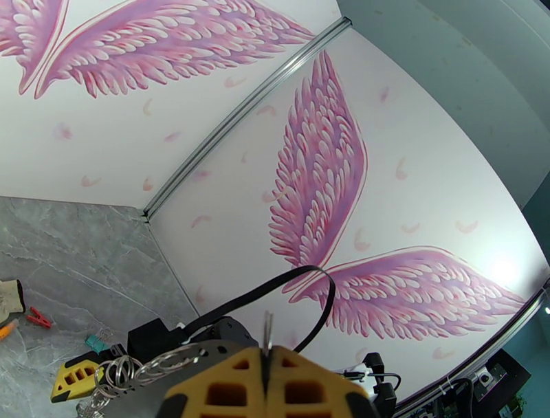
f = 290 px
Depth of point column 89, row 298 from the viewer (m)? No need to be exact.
0.54
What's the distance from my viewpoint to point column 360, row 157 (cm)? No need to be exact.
76
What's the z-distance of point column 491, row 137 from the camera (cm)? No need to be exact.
140
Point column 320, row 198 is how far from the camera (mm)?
796
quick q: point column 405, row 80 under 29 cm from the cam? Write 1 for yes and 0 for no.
0
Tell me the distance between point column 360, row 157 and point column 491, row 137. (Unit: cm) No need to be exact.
144
